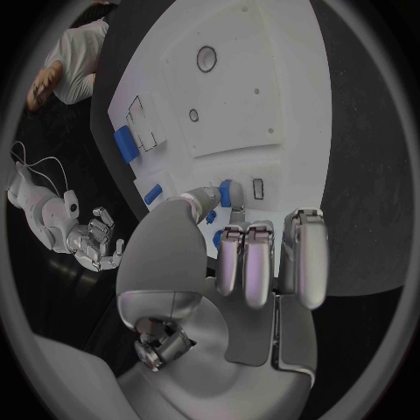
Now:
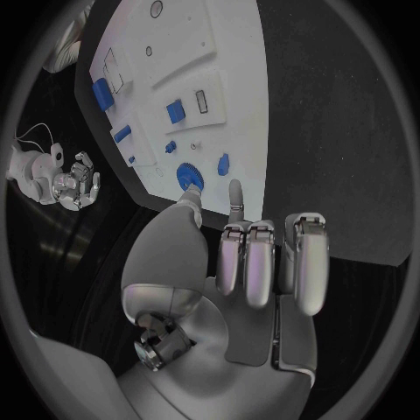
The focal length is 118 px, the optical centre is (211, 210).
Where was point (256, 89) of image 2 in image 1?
[314, 184]
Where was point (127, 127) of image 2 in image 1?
[157, 186]
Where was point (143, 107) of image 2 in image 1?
[178, 171]
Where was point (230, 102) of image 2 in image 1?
[286, 192]
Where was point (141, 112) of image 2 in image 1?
[175, 175]
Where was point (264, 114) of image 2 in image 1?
[316, 205]
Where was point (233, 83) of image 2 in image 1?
[293, 175]
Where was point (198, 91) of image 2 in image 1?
[256, 179]
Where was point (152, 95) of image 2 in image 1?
[193, 163]
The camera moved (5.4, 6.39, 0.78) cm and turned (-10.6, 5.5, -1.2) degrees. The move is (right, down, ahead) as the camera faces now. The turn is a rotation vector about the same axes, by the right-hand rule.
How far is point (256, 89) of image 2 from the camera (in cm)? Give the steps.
In image 1: (314, 184)
Lens distortion: too large to triangulate
Depth by eye ≈ 9.3 cm
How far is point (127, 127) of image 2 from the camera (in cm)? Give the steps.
In image 1: (157, 186)
Lens distortion: too large to triangulate
Depth by eye ≈ 18.5 cm
